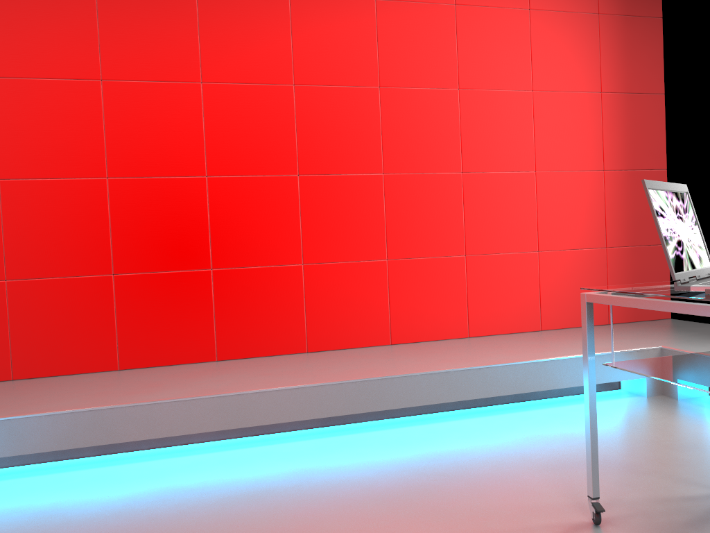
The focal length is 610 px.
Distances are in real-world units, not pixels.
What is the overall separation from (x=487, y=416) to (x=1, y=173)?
8.72 feet

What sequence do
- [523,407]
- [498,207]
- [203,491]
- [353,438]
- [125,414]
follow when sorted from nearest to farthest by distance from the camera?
1. [203,491]
2. [125,414]
3. [353,438]
4. [523,407]
5. [498,207]

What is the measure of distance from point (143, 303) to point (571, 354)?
86.9 inches

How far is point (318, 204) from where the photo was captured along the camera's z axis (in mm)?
3472

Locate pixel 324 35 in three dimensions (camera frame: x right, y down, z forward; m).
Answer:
(-0.17, -1.30, 3.46)

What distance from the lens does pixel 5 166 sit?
3.04 m

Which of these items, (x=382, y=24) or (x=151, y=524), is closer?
(x=151, y=524)

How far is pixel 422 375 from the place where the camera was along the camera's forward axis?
280 cm

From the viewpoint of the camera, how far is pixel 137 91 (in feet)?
10.5

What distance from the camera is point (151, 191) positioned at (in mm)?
3231

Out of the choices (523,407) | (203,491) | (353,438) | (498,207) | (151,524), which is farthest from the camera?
(498,207)

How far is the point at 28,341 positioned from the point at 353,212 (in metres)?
1.83

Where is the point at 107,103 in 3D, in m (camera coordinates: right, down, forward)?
(-1.28, -0.84, 3.16)

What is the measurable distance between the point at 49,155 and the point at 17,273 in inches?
24.2

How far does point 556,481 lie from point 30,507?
181 centimetres

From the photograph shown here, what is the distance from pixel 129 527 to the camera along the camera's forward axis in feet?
6.28

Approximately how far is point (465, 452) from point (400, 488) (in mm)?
429

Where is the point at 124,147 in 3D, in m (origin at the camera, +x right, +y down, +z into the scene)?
(-1.20, -0.62, 3.19)

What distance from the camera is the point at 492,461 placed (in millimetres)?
2334

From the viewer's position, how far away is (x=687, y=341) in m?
3.27

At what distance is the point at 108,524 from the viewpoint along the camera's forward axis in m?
1.95

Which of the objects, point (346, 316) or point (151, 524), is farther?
point (346, 316)

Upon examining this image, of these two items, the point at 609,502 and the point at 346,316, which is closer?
the point at 609,502
